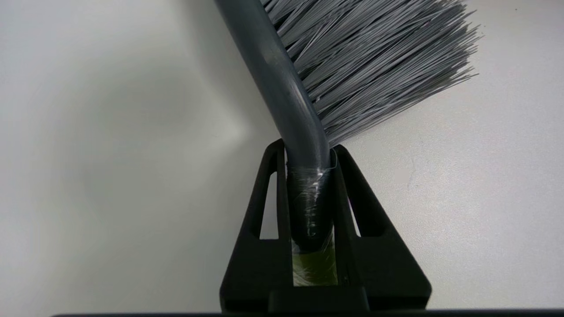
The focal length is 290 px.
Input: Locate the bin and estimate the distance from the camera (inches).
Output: The camera can't see the bin from here.
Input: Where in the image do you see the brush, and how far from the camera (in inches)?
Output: 286,88, 4.1 inches
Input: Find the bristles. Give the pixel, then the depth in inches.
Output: 374,62, 4.6 inches
